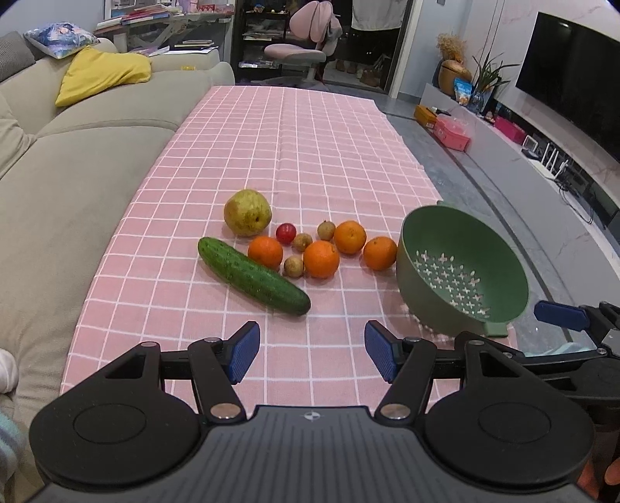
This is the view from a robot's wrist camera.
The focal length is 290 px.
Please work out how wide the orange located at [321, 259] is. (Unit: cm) 4.4 centimeters
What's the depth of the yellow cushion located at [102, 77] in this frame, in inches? 30.0 inches
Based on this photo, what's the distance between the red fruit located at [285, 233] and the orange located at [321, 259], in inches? 2.9 inches
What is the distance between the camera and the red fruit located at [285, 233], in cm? 38.6 centimeters
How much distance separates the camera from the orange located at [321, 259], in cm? 34.0 centimeters
